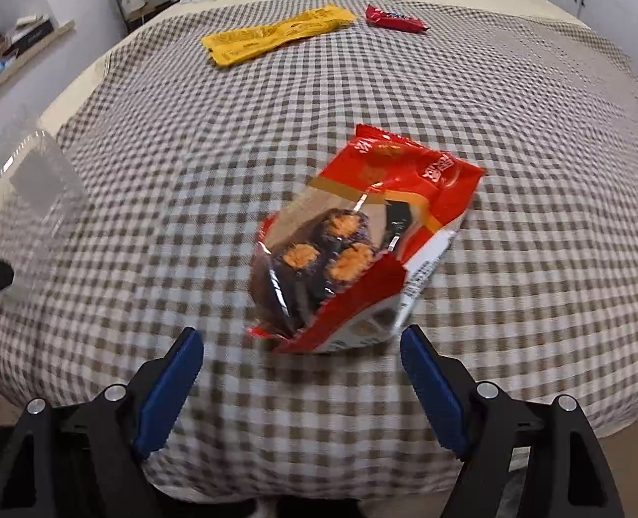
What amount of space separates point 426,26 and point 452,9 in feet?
0.67

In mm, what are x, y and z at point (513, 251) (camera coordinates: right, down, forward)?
(113, -4, 152)

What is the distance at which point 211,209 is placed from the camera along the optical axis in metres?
0.18

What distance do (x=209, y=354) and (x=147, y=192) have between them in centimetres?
13.5

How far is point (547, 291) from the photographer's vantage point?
138 millimetres

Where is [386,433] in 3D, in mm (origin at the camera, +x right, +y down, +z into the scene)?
(31, 78, 118)

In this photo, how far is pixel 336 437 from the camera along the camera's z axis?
12.1 centimetres

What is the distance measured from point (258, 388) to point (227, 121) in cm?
20.8

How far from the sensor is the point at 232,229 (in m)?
0.17

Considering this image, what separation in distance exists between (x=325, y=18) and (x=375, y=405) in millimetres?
464

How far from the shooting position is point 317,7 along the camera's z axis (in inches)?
17.43

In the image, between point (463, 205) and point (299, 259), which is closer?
point (299, 259)

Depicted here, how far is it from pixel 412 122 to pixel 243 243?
0.16 m

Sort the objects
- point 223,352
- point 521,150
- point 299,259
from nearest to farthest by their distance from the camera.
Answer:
point 299,259 → point 223,352 → point 521,150

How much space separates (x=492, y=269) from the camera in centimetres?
14.7

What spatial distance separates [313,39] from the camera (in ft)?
1.06

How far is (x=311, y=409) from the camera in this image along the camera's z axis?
125 mm

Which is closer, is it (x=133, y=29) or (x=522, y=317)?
(x=522, y=317)

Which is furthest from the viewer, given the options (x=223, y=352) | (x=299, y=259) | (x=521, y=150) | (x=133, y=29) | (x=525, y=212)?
(x=133, y=29)

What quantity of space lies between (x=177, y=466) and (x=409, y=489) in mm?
118

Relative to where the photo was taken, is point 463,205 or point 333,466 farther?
point 463,205

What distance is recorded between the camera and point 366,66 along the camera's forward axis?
27.1 cm

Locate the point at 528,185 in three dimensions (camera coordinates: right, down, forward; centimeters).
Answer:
(15.2, -5.1, 17.8)
